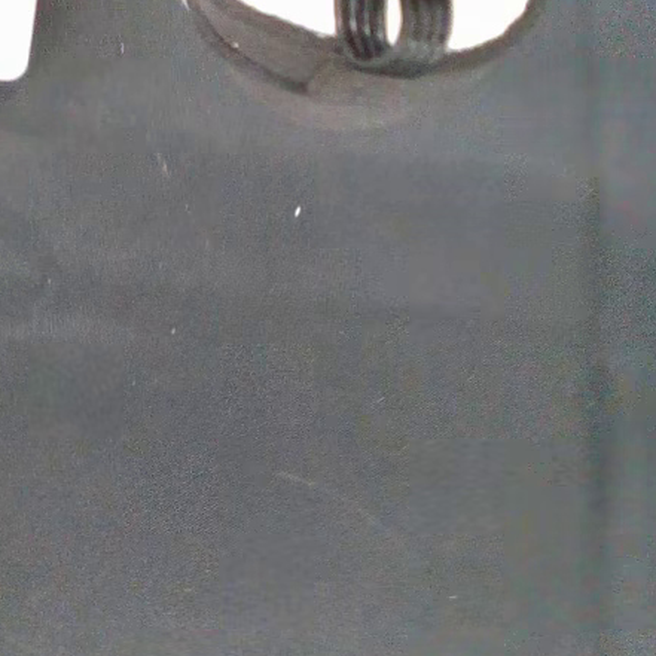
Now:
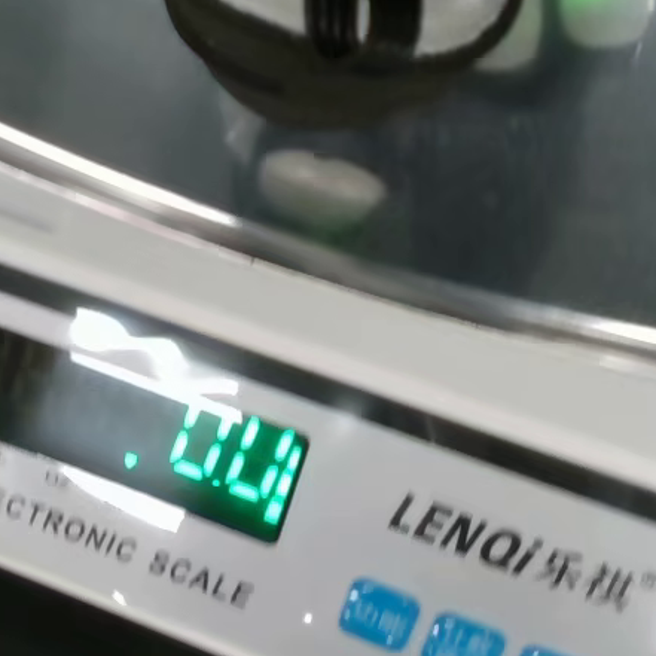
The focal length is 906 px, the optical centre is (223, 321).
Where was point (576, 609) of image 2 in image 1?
out of view
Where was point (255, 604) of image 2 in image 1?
out of view
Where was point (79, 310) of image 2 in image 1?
out of view
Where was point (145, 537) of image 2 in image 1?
out of view
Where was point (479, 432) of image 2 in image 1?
out of view
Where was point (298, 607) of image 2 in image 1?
out of view
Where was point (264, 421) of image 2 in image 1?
out of view
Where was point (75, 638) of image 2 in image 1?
out of view
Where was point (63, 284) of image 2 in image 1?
out of view
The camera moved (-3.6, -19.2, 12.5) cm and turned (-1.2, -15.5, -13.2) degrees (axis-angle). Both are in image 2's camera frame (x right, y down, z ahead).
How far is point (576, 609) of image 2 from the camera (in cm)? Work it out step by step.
Same point in image 1: out of view, so can't triangulate
Estimated depth ≈ 15.9 cm
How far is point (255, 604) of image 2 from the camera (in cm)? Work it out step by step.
Same point in image 1: out of view, so can't triangulate
Estimated depth ≈ 17.6 cm
